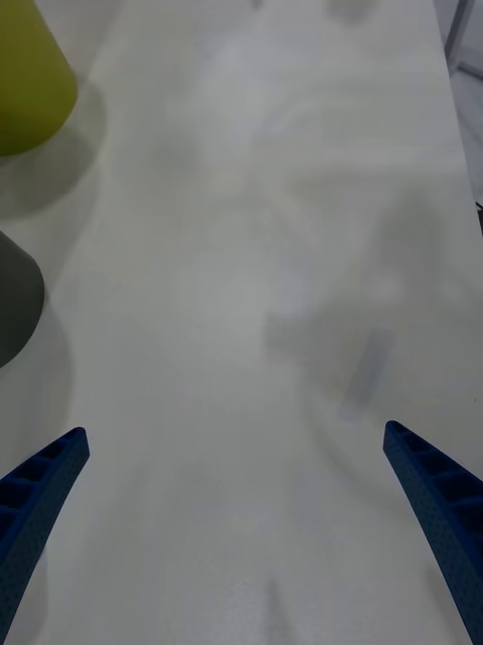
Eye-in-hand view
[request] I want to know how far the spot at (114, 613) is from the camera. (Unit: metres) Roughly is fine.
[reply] 0.31 metres.
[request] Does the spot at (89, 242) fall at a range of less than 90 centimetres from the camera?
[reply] Yes.
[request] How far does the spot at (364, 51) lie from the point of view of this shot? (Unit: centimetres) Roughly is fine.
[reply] 42 centimetres.
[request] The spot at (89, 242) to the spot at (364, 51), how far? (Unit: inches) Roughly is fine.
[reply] 14 inches.
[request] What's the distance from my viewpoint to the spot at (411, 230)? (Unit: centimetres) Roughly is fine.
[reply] 35 centimetres.
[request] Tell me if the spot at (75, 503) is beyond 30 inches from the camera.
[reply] No.
